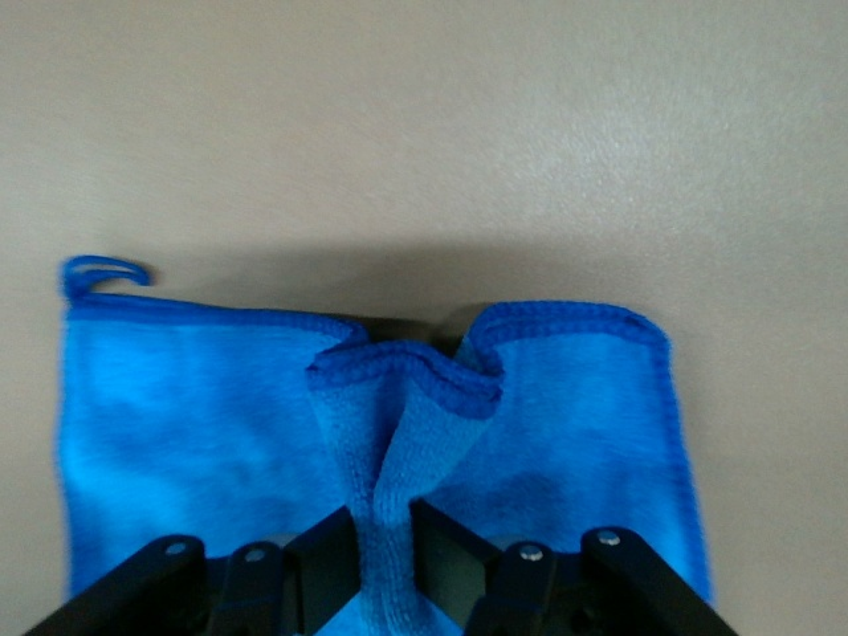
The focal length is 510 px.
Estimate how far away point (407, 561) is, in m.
0.130
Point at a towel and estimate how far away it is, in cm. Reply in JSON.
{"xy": [219, 424], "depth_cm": 16.5}
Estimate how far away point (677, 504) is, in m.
0.151
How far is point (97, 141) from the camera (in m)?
0.166
